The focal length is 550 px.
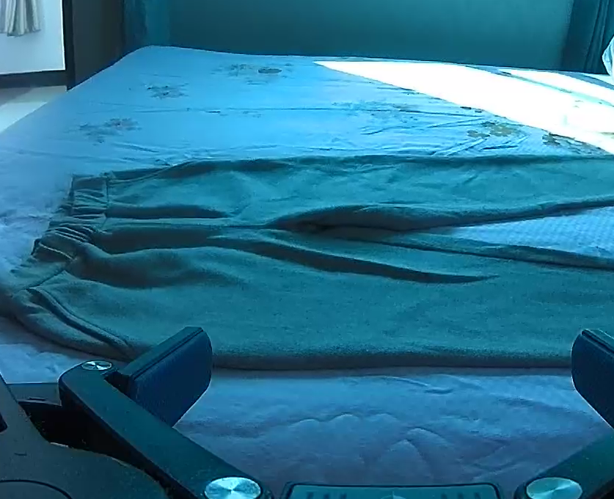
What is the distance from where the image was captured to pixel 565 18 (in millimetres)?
1822

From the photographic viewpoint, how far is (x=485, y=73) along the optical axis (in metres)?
1.364

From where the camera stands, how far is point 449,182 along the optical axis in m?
0.714

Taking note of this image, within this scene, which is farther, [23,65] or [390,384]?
[23,65]

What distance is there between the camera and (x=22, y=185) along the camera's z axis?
27.84 inches

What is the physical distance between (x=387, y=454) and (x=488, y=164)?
55.2 centimetres

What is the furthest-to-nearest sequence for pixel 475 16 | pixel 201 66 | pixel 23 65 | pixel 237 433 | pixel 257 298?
pixel 23 65
pixel 475 16
pixel 201 66
pixel 257 298
pixel 237 433

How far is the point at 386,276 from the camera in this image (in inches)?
20.28

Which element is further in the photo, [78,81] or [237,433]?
[78,81]

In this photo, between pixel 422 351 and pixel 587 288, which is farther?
pixel 587 288

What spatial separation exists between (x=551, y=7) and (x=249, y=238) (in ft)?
6.006

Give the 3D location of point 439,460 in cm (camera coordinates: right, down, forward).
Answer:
(8.0, 13.6, 32.6)

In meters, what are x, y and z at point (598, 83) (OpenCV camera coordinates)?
(0.822, -0.470, 1.355)

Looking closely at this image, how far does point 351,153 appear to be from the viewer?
0.796 m

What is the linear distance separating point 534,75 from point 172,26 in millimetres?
1292

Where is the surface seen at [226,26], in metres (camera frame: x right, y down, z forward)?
(-0.315, -0.803, 1.880)

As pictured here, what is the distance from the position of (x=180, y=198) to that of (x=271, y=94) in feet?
1.799

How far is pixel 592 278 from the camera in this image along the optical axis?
50.5 centimetres

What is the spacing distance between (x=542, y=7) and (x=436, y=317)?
6.034 feet

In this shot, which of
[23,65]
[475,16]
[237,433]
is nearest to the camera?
[237,433]

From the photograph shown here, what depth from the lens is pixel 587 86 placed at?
51.18 inches

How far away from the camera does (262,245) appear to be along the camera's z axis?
55.3cm

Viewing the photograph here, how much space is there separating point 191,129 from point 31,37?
326.6cm
